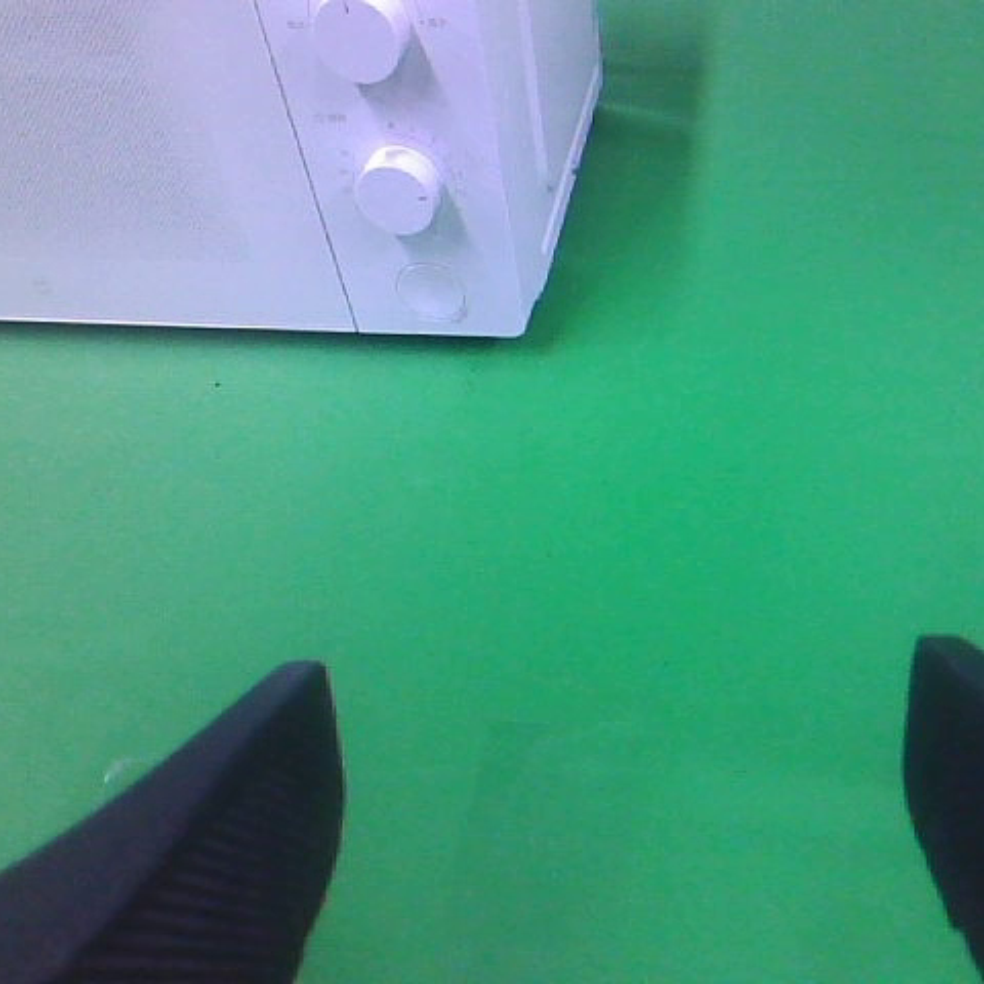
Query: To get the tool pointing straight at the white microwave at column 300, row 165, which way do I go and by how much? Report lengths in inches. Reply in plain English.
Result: Move 5.1 inches to the left and 1.1 inches up to align with the white microwave at column 300, row 165.
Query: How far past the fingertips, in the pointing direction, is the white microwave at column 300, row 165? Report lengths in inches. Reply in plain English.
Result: 15.4 inches in the pointing direction.
